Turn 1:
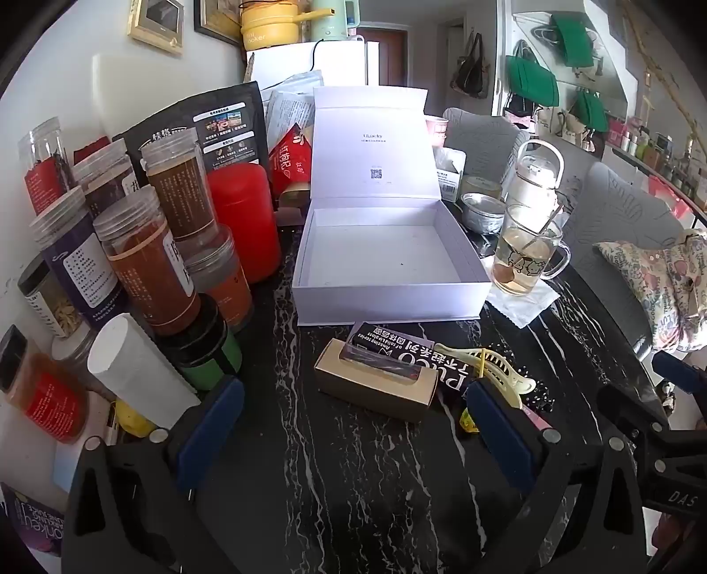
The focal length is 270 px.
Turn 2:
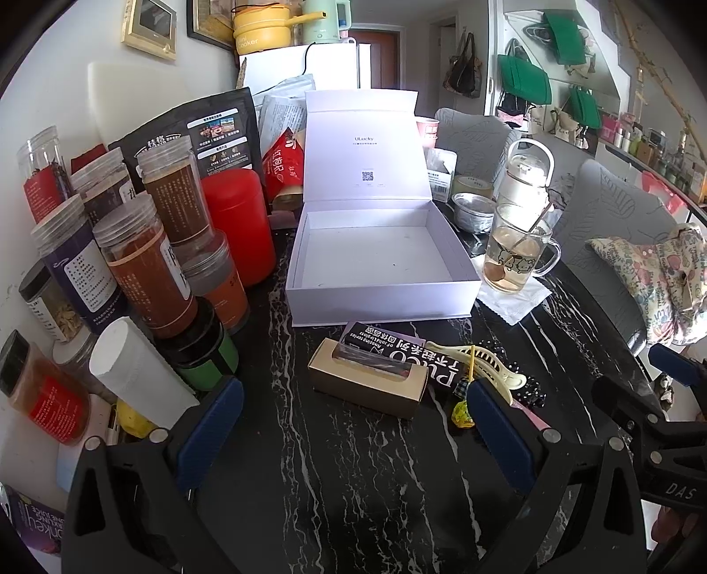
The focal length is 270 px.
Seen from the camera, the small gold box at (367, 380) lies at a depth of 0.22 meters.
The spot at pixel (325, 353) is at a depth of 0.24 meters.
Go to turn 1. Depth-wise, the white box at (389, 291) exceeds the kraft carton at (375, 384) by 0.07 meters.
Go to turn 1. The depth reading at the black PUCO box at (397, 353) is 0.24 meters.
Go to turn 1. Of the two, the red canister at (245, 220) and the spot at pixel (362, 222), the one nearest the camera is the red canister at (245, 220).
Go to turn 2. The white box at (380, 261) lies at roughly 0.40 meters from the camera.
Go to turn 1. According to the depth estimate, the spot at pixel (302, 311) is 0.30 meters from the camera.
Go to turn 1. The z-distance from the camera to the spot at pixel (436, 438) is 0.21 meters.
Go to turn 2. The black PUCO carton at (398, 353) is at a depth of 0.25 meters.
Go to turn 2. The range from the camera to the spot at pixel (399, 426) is 0.23 meters.
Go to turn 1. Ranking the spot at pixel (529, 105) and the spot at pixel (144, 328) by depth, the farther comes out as the spot at pixel (529, 105).
